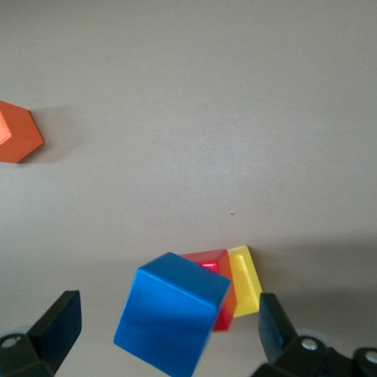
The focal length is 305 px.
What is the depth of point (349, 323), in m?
0.277
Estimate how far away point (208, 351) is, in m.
0.311
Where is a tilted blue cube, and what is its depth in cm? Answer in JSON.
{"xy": [171, 324], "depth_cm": 16.5}
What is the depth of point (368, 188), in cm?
27.4
